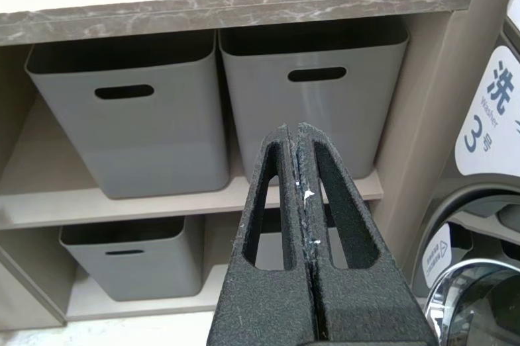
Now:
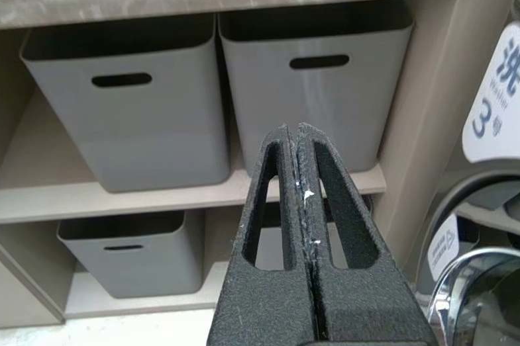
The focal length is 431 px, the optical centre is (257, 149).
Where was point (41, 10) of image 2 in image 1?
[47, 28]
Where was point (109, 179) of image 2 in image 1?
[111, 186]
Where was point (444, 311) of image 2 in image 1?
[438, 319]
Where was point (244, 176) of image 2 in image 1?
[244, 182]
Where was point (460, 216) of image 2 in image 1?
[454, 224]
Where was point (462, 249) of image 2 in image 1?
[454, 258]
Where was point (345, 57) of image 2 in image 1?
[342, 70]
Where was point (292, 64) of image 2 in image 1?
[290, 76]
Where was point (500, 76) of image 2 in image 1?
[490, 95]
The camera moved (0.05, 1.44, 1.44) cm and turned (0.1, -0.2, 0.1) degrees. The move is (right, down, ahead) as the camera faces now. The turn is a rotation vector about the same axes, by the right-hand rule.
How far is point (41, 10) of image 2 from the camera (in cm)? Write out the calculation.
Match in image 1: (47, 28)
Lens distortion: small
Without the rotation = (47, 28) rotated by (-0.1, 0.2, -0.1) degrees = (49, 29)
Parallax in y = 29 - 10 = 19 px
Pixels from centre = 29 - 149 = -120 px
Depth = (focal length * move down - pixels from centre * move ahead) / parallax = (431 * 1.44 - (-120) * 1.44) / 19 = (620.64 - (-172.8)) / 19 = 793.44 / 19 = 41.8 cm
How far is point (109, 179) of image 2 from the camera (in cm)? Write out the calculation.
Match in image 1: (111, 186)
Lens distortion: small
Without the rotation = (111, 186) rotated by (-0.1, 0.2, -0.1) degrees = (113, 187)
Parallax in y = 187 - 179 = 8 px, too small to triangulate
Estimated depth: about 72.6 cm
